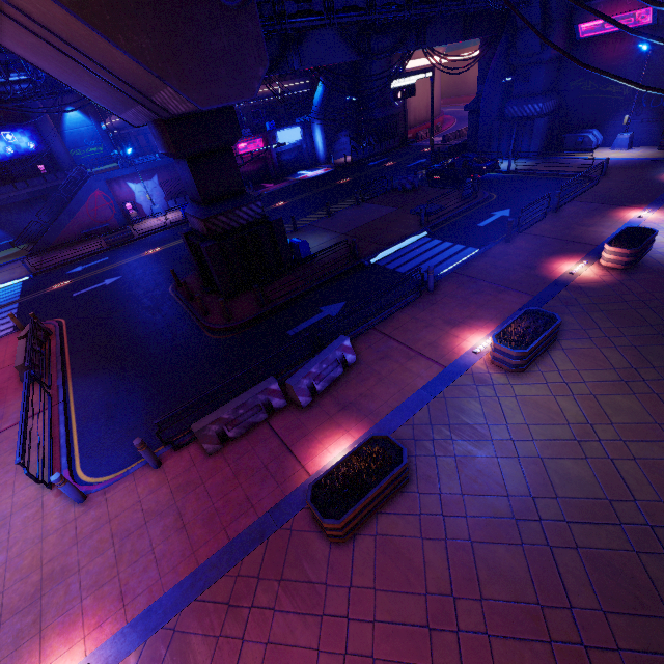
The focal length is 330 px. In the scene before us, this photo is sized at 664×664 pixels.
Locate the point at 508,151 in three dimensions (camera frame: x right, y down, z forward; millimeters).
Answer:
(14702, -14961, 27594)

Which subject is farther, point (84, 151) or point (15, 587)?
point (84, 151)

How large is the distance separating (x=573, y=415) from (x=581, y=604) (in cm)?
396

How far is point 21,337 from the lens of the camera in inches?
579

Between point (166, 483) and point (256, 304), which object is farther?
point (256, 304)

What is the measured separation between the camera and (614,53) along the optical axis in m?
22.9

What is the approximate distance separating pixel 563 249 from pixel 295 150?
117 feet

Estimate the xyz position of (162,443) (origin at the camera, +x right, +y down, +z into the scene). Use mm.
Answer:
(-4962, 3262, 9711)

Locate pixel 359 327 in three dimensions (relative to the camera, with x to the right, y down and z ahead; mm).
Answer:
(1018, -173, 12297)

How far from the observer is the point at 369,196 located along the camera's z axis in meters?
26.7

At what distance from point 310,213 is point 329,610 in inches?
967

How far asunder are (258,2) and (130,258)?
18294mm

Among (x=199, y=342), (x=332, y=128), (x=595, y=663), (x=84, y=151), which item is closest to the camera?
(x=595, y=663)

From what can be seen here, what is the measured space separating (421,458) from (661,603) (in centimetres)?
416

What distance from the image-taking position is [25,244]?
3347cm

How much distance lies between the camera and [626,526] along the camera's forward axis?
19.6 feet

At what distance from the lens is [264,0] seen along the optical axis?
13016 millimetres

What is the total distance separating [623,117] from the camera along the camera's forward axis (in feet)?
78.9

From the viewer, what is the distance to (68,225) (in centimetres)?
3020

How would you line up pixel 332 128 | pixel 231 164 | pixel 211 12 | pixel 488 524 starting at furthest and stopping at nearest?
pixel 332 128
pixel 231 164
pixel 211 12
pixel 488 524

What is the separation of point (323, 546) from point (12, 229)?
4319cm

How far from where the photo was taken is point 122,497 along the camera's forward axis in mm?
8273

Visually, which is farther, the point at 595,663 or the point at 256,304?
the point at 256,304
